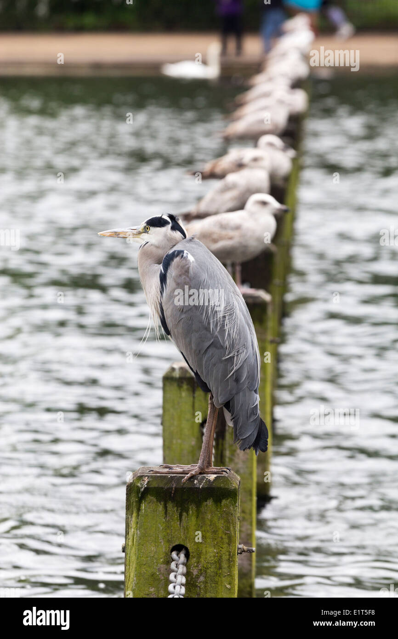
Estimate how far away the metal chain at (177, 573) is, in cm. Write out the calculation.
Edge pixels: (179, 551), (176, 598)
Actual size: about 14.3 cm
Size in pixels = sqrt((179 - 176)^2 + (598 - 551)^2) = 47 px
Focal length: about 2170 px
Depth = focal length * actual size / size in pixels = 2170 * 14.3 / 47 = 660.2 cm
